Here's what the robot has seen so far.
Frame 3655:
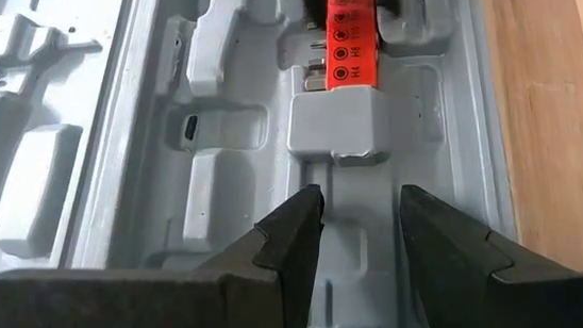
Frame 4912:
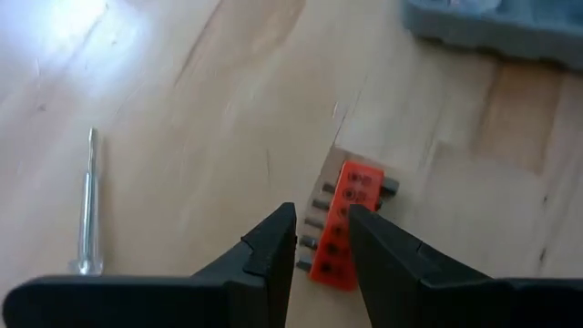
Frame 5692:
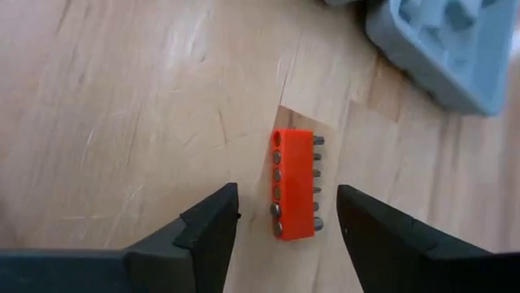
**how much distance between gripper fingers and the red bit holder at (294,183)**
0.7 cm from the fingertips.

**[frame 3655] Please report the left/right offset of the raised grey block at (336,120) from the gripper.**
Estimate: 0.8 cm left.

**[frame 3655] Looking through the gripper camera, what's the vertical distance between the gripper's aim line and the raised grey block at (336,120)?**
About 2.5 cm up.

